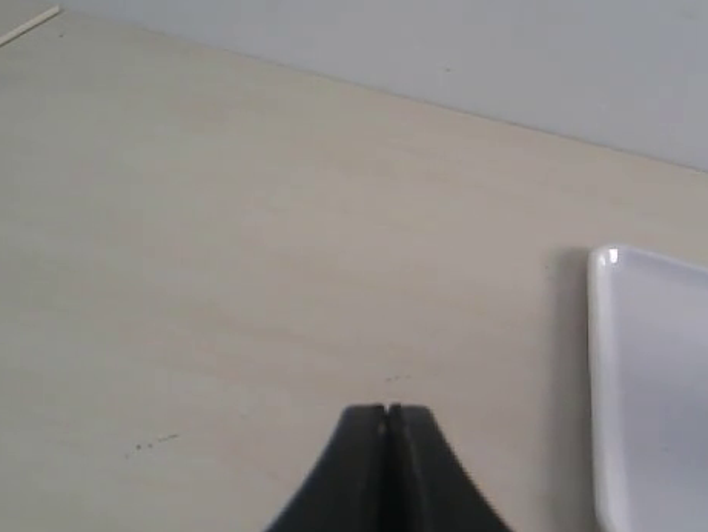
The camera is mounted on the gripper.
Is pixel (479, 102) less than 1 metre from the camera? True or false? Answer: true
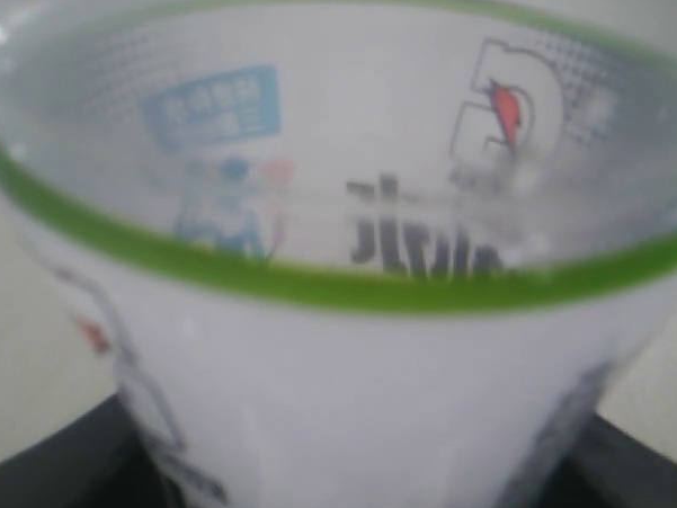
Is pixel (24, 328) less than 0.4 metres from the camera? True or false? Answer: true
